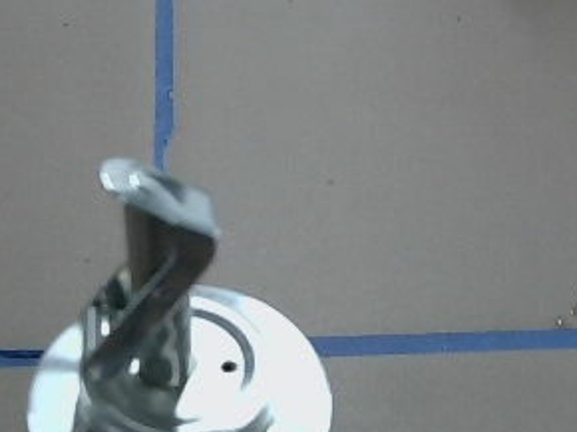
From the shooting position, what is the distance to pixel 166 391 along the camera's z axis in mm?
141

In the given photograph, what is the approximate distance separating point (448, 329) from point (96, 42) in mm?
265

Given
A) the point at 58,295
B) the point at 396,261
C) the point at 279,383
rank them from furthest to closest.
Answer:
the point at 396,261, the point at 58,295, the point at 279,383

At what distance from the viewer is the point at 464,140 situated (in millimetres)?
480

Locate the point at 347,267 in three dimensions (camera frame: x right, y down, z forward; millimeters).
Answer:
(26, 23, 408)

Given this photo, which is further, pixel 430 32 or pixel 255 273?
pixel 430 32

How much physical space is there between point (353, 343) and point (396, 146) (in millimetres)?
133

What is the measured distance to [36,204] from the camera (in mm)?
424

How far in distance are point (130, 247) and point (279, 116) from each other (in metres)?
0.37

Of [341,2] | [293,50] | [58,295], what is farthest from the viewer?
[341,2]

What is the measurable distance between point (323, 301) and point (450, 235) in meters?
0.07

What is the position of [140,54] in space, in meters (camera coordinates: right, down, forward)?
(-0.083, -0.089, 0.518)

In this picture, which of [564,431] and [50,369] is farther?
[564,431]

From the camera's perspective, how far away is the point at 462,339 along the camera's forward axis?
38.2 cm

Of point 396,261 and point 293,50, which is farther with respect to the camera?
point 293,50

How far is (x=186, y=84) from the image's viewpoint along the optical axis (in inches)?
19.69

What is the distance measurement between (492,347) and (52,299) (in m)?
0.18

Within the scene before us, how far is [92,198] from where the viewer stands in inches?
16.89

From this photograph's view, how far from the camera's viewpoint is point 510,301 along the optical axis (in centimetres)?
40.0

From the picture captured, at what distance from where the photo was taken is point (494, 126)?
1.607 feet

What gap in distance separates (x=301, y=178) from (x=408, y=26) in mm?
153

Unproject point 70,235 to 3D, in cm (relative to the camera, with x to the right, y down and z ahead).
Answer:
(-9.8, 0.9, 41.0)

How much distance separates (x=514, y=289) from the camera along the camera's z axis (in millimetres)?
405
